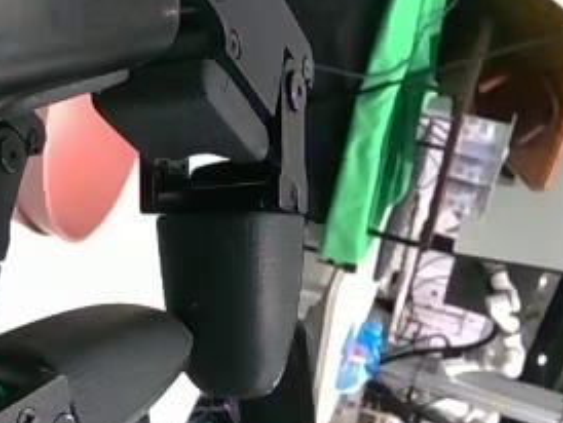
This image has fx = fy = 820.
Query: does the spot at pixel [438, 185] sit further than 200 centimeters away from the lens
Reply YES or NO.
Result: NO
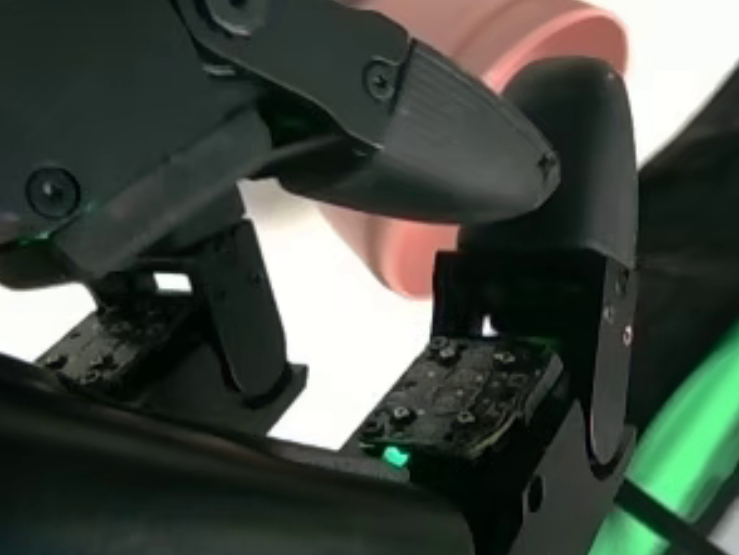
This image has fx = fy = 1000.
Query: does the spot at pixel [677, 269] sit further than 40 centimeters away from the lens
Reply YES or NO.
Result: YES
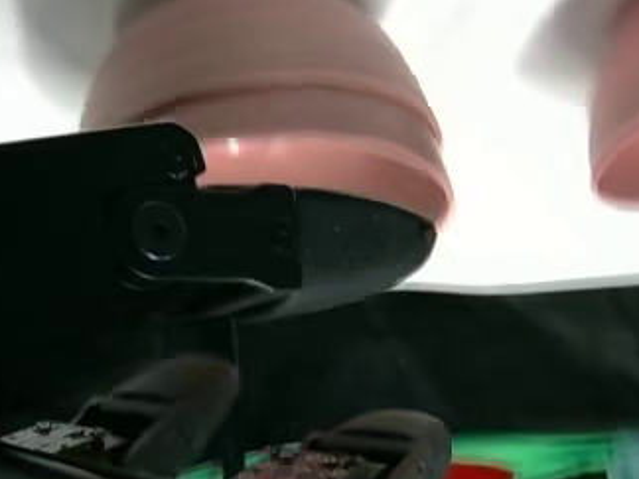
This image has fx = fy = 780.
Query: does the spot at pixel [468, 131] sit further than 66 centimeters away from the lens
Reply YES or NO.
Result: NO
